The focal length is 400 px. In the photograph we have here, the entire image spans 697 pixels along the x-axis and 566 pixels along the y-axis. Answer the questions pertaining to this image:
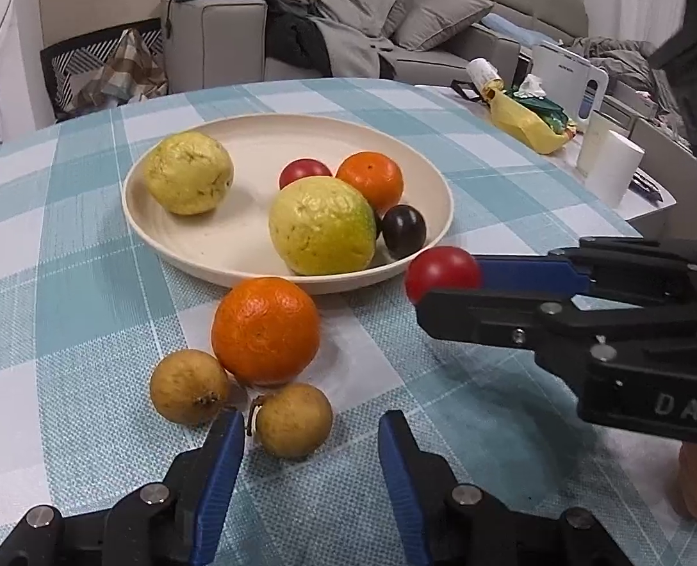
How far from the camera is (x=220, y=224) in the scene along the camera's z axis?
21.7 centimetres

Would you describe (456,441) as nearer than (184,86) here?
Yes

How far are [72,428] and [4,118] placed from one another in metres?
1.276

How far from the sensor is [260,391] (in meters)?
0.148

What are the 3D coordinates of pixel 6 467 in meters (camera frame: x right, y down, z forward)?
(-0.134, 0.071, 0.098)

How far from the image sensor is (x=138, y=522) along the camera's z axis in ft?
0.190

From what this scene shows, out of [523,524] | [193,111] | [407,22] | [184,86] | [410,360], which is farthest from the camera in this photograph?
[407,22]

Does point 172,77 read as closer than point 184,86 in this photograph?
No

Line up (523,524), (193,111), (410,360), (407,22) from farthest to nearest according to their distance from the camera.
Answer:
(407,22), (193,111), (410,360), (523,524)

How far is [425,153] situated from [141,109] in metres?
0.303

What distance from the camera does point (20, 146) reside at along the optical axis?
292 millimetres

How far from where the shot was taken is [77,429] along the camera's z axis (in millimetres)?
120

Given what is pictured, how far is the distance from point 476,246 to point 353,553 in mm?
196

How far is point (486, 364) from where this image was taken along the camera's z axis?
17.7cm

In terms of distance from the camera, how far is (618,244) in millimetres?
153

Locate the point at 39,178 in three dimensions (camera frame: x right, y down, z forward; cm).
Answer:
(-25.4, -9.6, 24.7)

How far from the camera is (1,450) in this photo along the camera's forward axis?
0.102 meters

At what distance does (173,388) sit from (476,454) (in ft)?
0.387

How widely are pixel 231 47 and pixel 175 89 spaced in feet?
1.641

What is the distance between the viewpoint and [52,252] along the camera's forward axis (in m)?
0.187

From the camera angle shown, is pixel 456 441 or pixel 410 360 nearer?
pixel 456 441

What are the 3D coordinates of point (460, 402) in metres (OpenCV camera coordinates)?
(0.049, 0.050, 0.160)

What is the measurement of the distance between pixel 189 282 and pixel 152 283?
2.0 centimetres
